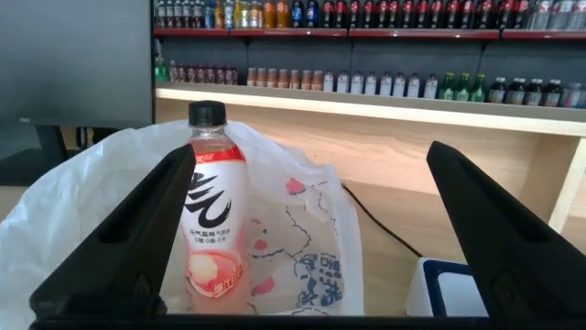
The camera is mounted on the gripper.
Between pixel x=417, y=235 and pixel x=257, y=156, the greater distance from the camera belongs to pixel x=417, y=235.
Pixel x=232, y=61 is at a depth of 203.1 cm.
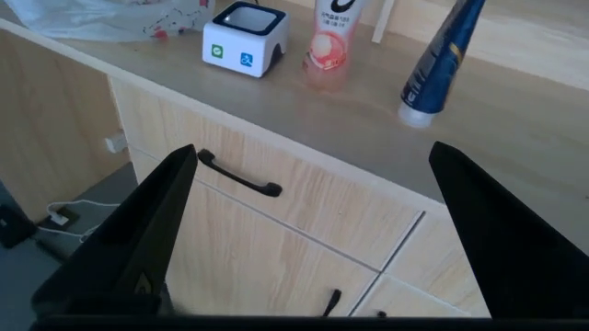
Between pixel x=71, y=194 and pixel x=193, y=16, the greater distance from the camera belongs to pixel x=71, y=194.
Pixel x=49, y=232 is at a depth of 123.2 cm.
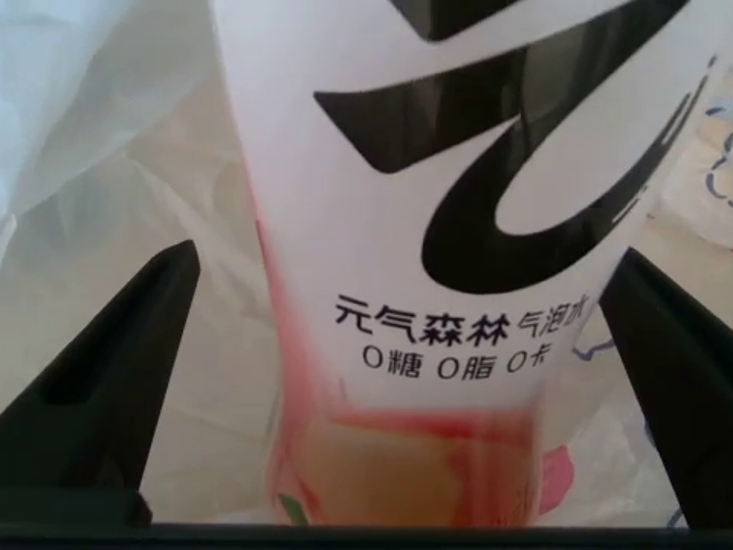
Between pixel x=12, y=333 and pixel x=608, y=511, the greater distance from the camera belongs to pixel x=12, y=333.
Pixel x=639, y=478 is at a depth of 15.9 cm.
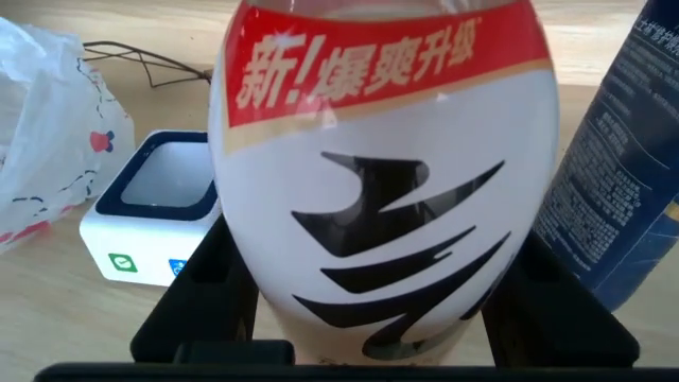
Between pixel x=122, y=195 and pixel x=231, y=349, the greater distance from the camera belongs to pixel x=122, y=195.
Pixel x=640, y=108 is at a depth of 13.9 cm.
